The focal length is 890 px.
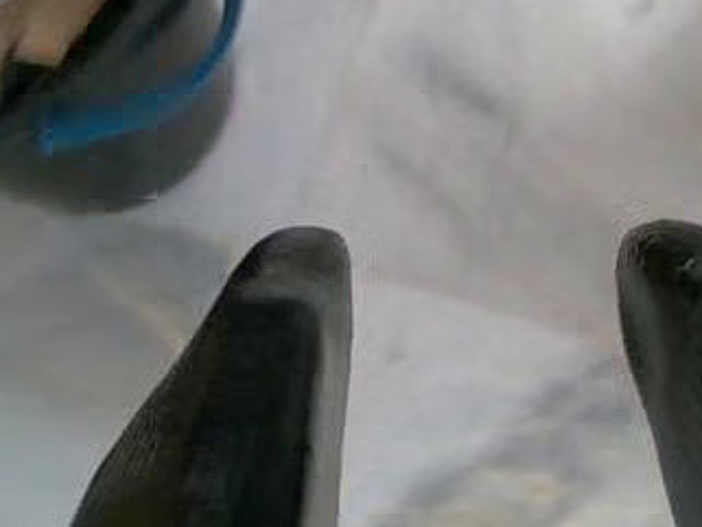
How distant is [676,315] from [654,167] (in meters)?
0.65

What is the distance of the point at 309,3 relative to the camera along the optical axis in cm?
73.4

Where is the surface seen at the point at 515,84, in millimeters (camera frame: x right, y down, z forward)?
(133, -146, 711)

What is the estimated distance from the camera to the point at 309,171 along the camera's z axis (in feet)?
2.33

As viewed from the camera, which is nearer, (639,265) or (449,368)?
(639,265)

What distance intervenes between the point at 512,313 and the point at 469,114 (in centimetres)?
16.3

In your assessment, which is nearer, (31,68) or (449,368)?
(31,68)

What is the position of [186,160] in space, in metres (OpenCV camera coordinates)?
(-0.127, -0.080, 0.686)

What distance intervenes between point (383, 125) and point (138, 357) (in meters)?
0.27

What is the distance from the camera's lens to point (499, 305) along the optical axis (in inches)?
26.88

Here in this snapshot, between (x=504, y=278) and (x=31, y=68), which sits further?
(x=504, y=278)

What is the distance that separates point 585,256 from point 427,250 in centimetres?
12.2

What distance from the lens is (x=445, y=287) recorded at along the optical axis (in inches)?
27.09

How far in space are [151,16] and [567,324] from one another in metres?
0.39

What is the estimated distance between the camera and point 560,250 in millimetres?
687

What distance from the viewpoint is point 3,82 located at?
48.7cm

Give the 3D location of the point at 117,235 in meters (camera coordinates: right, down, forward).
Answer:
(-0.188, -0.023, 0.716)

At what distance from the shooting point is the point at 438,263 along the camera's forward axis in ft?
2.27

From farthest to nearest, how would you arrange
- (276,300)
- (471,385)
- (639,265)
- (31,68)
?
(471,385) > (31,68) > (639,265) > (276,300)

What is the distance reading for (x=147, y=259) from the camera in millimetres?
710

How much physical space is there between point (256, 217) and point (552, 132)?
246mm

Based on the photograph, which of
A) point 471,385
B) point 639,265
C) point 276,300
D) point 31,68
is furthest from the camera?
point 471,385

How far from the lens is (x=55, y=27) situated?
0.53 metres
